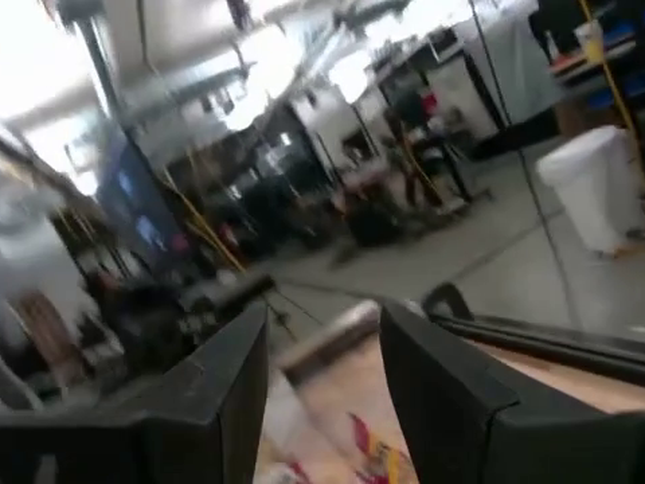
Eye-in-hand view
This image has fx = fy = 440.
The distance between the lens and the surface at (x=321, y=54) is 4.63 metres.
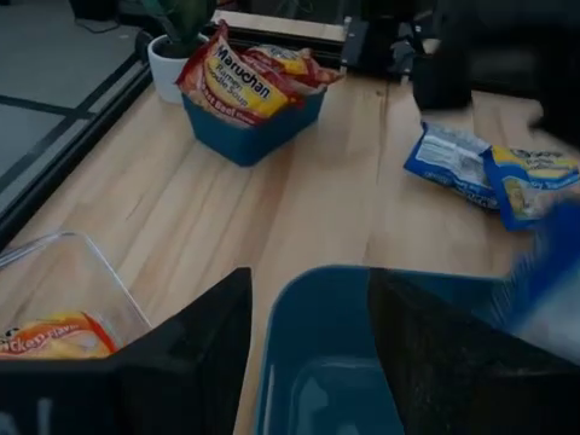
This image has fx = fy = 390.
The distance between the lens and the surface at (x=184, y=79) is 0.50 metres.
